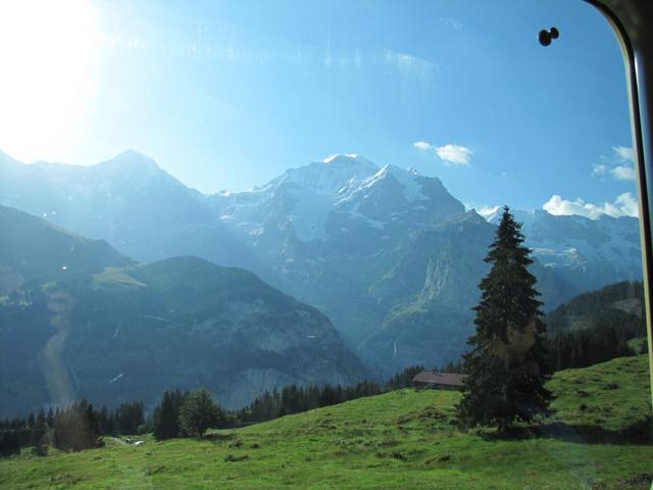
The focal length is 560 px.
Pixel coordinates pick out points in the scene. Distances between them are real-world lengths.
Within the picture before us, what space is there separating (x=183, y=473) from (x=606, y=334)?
67828 millimetres

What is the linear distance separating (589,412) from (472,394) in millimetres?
6761

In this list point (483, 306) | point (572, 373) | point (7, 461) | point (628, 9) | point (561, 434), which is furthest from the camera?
point (572, 373)

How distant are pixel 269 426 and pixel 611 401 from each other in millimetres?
34513

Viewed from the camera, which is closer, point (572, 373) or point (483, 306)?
point (483, 306)

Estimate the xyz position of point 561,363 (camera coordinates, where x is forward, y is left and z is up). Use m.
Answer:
(69.44, -29.35, -14.83)

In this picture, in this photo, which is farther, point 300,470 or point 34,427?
point 34,427

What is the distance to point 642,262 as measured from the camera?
14.3ft

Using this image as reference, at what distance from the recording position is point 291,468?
22469 millimetres

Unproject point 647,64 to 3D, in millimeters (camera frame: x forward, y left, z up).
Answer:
(4332, -2498, 1402)

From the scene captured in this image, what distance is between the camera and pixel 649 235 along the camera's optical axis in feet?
14.1

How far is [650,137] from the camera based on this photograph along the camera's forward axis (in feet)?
13.9

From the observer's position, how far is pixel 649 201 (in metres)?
4.24

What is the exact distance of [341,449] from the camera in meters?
27.6

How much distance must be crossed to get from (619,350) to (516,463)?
2187 inches

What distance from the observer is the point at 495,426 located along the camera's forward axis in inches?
1107

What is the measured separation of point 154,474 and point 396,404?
38.2 meters

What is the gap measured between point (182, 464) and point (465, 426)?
48.3ft

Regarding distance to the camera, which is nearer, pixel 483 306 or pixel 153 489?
pixel 153 489

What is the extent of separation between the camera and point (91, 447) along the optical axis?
52719 millimetres

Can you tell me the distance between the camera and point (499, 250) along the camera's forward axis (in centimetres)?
2891

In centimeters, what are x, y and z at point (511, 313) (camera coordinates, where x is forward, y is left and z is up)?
(2784, -927, -345)

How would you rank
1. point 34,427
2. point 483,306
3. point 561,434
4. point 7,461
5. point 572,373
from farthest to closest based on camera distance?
point 34,427, point 572,373, point 7,461, point 483,306, point 561,434
